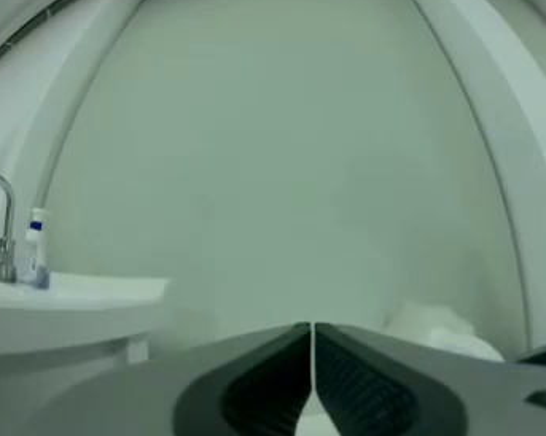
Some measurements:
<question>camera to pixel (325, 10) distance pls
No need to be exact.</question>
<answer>0.70 m</answer>
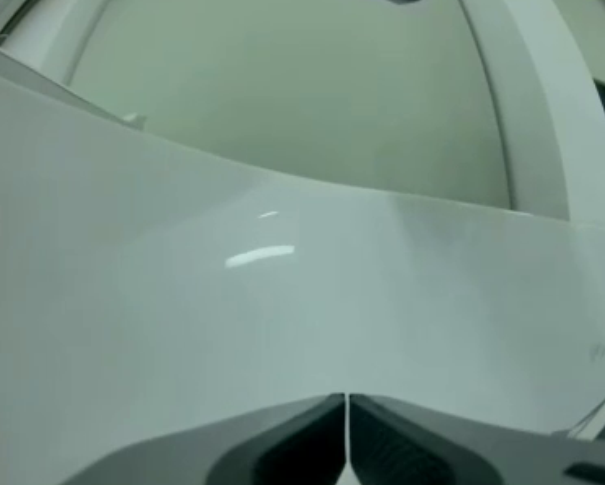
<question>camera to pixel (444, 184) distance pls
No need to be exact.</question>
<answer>0.48 m</answer>
